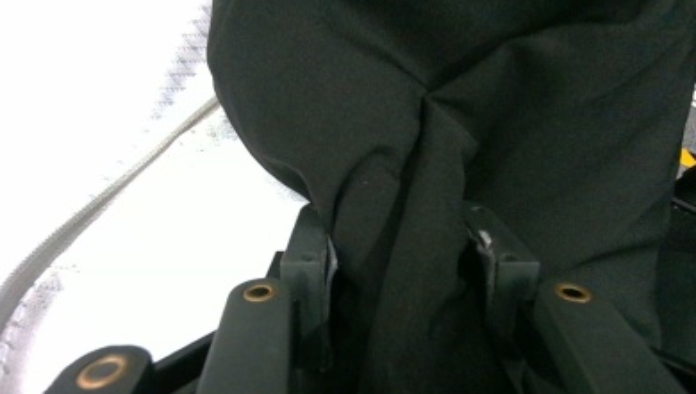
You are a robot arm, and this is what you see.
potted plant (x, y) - Not in this picture.
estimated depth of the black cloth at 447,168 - 0.087 m.
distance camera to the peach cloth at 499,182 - No peach cloth in view.
